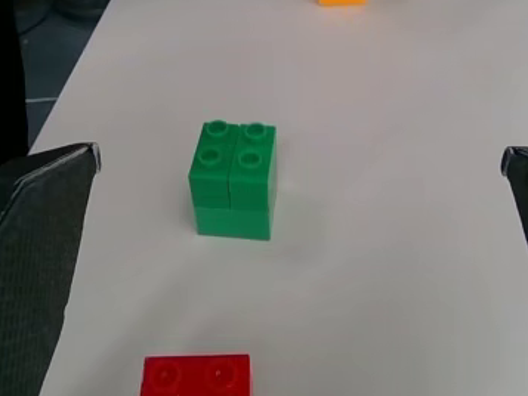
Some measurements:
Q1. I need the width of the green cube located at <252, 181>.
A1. To grasp the green cube located at <252, 181>, the gripper must open about 1.6cm.

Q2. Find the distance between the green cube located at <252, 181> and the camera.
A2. The green cube located at <252, 181> sits 21.2cm from the camera.

